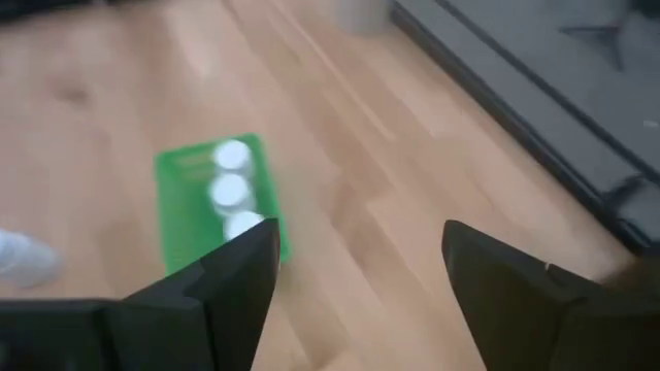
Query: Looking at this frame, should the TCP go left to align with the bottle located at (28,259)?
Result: Yes.
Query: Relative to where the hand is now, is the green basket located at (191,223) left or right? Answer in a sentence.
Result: To center on the green basket, the arm must translate left.
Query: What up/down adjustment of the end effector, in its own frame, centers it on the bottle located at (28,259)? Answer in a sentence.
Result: In the end effector frame, the vertical misalignment between the approach axis and the bottle located at (28,259) is 11.9 centimetres down.
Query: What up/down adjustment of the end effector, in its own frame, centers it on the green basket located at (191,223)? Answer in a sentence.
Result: The up/down offset of the green basket located at (191,223) from the tool axis, in the end effector's frame, is 11.9 centimetres down.
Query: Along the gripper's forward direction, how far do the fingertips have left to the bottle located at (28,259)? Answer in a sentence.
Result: Only counting the approach direction, the bottle located at (28,259) is forward of the fingertip plane by 17.2 centimetres.
